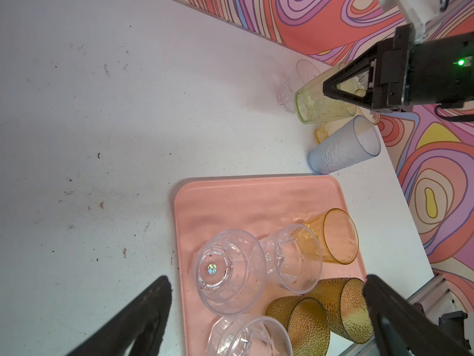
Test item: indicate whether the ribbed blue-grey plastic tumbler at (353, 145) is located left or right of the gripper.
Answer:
right
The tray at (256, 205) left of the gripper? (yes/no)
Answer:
yes
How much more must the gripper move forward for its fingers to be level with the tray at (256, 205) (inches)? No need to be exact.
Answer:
9 in
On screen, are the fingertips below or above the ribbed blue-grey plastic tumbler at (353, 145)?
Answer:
below
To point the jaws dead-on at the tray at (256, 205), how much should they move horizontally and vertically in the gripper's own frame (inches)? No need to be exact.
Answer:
left: 1 in, down: 5 in
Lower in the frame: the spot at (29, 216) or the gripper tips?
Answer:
the gripper tips
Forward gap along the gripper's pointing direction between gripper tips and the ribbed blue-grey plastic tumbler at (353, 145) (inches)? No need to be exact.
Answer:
11 in
